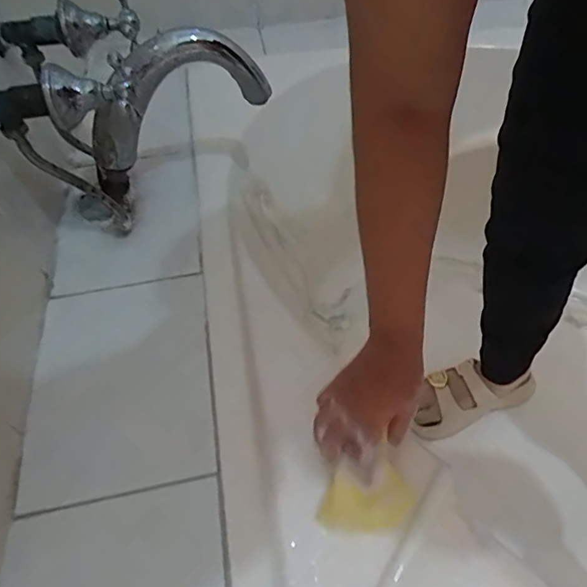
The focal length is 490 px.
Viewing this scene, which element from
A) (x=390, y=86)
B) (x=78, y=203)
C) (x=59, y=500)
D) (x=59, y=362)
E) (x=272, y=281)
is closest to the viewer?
(x=390, y=86)

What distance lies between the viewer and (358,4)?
33.2 cm

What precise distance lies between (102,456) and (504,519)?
700mm

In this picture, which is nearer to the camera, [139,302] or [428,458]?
[428,458]

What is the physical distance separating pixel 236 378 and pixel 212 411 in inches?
1.70

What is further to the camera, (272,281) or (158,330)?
(272,281)

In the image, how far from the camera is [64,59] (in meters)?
0.62

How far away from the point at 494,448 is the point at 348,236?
51.2cm

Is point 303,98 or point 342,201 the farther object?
point 342,201

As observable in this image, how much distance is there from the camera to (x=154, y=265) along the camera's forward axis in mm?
643

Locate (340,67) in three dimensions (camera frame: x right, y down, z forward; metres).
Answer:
(0.095, -0.452, 0.964)

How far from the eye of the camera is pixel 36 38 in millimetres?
604

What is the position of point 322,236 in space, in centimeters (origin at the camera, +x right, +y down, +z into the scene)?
(6.0, -11.6, 99.7)

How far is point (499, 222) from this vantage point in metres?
0.61

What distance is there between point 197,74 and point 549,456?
0.93 m

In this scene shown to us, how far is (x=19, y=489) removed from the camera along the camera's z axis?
0.48 m

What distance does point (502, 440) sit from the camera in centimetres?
90.5

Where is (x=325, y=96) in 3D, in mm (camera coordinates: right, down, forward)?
(62, -380, 934)

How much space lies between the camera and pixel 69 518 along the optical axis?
18.53 inches

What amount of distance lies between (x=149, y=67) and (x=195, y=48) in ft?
0.20

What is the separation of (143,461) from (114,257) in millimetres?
284

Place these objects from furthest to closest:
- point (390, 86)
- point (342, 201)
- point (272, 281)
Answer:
point (342, 201), point (272, 281), point (390, 86)

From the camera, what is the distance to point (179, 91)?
2.853ft
